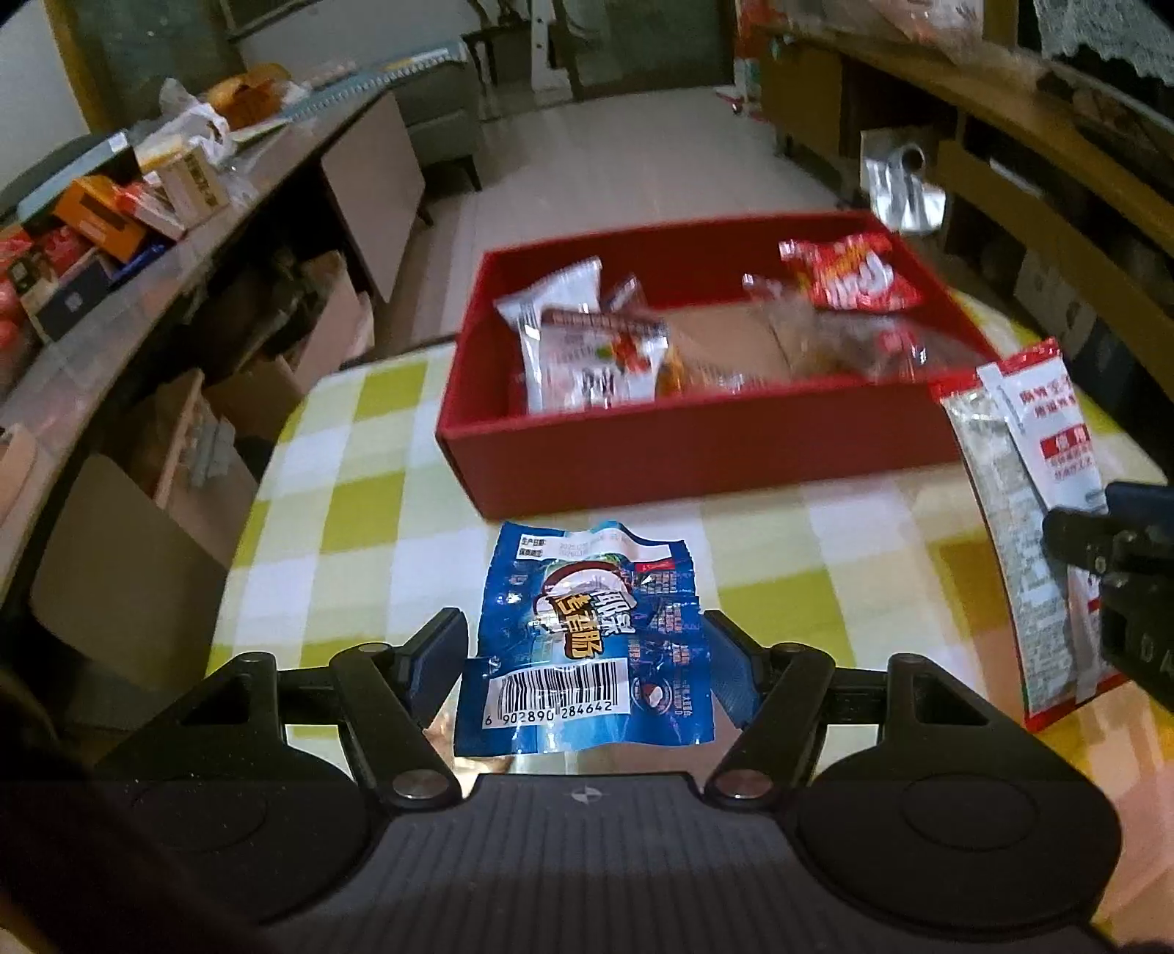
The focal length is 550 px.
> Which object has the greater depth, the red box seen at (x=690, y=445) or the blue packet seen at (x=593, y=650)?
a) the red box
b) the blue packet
a
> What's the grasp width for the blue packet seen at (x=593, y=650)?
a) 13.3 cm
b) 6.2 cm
b
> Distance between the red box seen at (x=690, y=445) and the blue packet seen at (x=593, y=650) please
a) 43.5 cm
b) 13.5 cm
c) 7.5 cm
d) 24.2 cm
b
